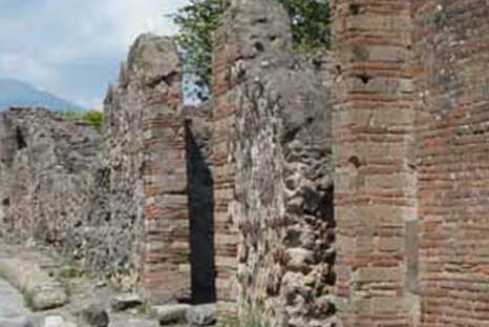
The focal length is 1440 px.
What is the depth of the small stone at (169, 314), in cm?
1246.9
